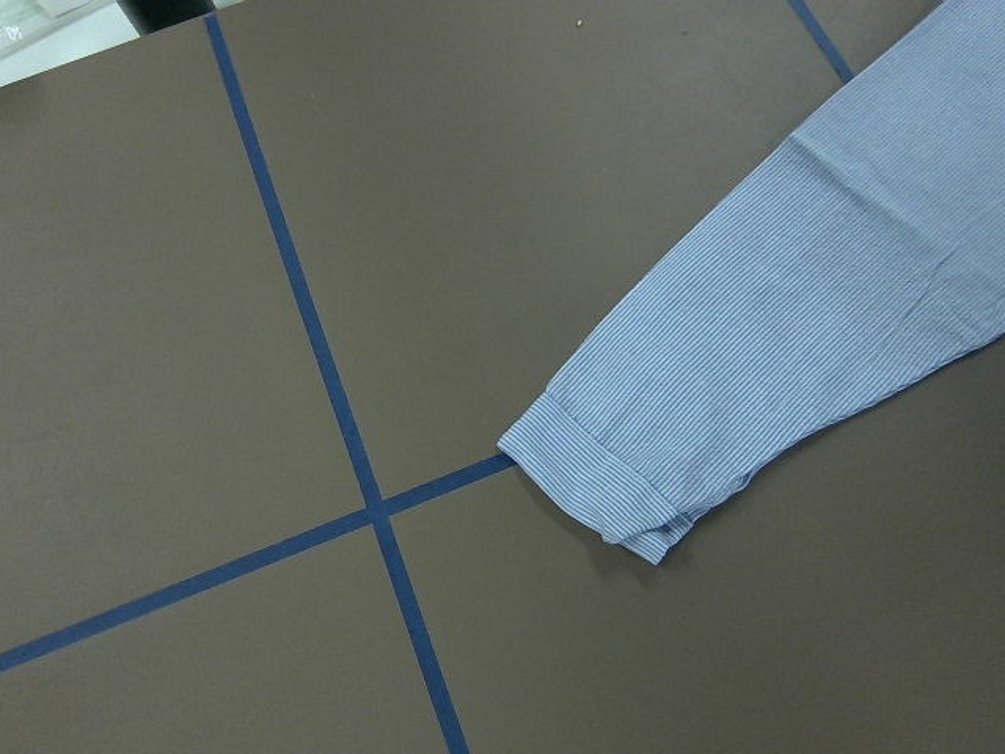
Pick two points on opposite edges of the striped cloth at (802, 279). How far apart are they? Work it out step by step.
Actual size: about 16.0 cm
Edge pixels: (727, 197), (901, 388)
Apparent size = sqrt((901 - 727)^2 + (388 - 197)^2) = 258 px
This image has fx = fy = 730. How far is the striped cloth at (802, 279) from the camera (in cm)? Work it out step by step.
Depth = focal length * actual size / apparent size = 730 * 16.0 / 258 = 45.3 cm
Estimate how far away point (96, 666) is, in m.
0.404
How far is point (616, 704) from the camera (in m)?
0.390
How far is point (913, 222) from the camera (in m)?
0.468
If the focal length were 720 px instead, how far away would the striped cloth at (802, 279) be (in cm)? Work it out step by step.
Depth = focal length * actual size / apparent size = 720 * 16.0 / 258 = 44.7 cm
